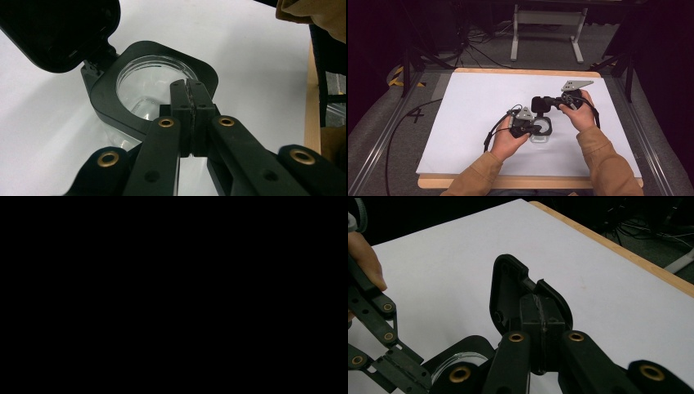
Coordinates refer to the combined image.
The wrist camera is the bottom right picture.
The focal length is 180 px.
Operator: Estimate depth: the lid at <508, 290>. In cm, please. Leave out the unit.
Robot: 12.9
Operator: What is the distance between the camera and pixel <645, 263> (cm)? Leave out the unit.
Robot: 34.8
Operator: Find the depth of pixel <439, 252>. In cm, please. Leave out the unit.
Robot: 37.6
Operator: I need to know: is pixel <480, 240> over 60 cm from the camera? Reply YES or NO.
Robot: NO
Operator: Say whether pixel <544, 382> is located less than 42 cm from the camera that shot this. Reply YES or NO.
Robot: YES
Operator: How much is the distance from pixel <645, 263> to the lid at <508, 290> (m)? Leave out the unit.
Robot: 0.342
